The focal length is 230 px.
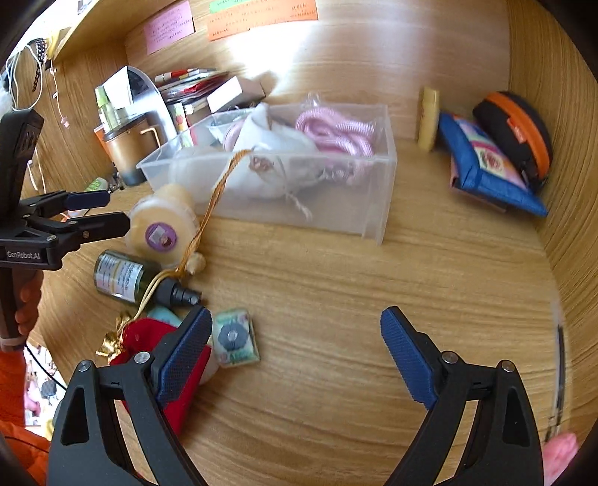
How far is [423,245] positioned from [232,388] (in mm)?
182

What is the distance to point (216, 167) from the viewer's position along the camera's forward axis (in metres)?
0.176

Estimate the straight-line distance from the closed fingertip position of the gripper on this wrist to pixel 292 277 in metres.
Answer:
0.045

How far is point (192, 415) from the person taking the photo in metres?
0.105

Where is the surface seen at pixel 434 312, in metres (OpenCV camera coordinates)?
(0.097, 0.044, 0.136)

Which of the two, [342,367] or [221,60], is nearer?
[342,367]

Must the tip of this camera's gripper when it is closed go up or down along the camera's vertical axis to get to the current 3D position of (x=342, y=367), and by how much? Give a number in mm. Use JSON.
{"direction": "down", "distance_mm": 34}

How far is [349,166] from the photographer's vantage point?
0.462 feet

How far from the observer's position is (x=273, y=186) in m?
0.177

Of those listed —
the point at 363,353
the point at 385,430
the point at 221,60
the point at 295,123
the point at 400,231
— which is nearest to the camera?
the point at 385,430

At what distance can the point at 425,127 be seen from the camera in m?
0.269

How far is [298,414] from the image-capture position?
105mm

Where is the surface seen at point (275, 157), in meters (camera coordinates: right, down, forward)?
(-0.014, -0.064, 0.153)

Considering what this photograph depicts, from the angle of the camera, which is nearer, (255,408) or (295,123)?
(255,408)

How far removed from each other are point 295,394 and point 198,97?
42.2cm

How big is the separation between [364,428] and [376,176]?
0.503 ft

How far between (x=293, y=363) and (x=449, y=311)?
0.371 ft

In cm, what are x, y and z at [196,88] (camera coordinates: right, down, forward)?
(-15.9, -25.6, 27.8)

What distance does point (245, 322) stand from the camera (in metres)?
0.137

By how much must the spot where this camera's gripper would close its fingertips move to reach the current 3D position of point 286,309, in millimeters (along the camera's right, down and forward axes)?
(-7, 5, 25)

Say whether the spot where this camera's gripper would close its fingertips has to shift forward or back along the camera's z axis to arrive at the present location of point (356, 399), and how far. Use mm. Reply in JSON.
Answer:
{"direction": "back", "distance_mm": 22}

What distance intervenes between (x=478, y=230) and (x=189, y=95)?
0.440m

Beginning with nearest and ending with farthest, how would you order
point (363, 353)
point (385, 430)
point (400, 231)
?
point (385, 430), point (363, 353), point (400, 231)

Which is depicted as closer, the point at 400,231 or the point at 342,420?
the point at 342,420

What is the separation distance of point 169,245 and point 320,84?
338 mm

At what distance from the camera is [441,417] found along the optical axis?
1.61 inches

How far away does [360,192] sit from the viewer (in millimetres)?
154
